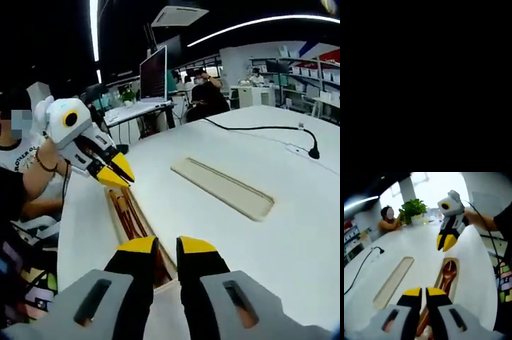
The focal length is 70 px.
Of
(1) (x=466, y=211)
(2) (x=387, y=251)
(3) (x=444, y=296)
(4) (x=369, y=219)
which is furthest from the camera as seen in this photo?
(4) (x=369, y=219)

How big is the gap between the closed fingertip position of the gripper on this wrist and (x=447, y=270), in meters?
0.09

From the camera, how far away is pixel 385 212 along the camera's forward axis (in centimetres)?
90.9

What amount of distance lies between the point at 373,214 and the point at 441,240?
5.42 m

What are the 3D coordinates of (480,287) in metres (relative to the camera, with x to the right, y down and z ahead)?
(0.138, 0.081, 0.144)

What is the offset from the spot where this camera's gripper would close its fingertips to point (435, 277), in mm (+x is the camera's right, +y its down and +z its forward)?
(32, 14, 83)

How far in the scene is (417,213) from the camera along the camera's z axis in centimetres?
80.3

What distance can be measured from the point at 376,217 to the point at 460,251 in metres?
5.08

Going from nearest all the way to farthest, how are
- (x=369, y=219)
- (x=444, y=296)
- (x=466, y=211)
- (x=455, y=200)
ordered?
(x=444, y=296), (x=455, y=200), (x=466, y=211), (x=369, y=219)

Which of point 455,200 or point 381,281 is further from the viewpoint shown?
point 381,281

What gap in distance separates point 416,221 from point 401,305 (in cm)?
90.6

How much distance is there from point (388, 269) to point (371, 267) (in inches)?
5.76

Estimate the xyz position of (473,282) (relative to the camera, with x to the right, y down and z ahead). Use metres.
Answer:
(0.125, 0.072, 0.162)

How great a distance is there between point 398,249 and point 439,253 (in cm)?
24.2

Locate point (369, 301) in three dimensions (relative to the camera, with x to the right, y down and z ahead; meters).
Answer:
(-0.192, 0.155, 0.149)

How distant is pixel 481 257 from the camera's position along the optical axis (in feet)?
0.74

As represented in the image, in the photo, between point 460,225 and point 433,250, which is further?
point 433,250

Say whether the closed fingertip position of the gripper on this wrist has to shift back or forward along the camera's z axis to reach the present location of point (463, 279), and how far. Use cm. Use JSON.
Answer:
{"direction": "forward", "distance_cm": 5.5}

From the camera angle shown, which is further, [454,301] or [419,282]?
[419,282]

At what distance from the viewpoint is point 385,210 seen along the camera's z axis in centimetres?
89.3

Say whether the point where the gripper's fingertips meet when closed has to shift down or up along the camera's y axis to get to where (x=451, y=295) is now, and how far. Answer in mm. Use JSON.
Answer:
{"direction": "down", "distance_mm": 46}

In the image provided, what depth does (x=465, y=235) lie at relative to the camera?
0.39m

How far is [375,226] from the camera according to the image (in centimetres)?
364.3

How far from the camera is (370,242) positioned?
6.737 ft

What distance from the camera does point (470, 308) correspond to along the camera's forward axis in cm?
11.0

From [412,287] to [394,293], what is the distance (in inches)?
2.28

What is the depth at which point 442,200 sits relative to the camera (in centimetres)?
17.4
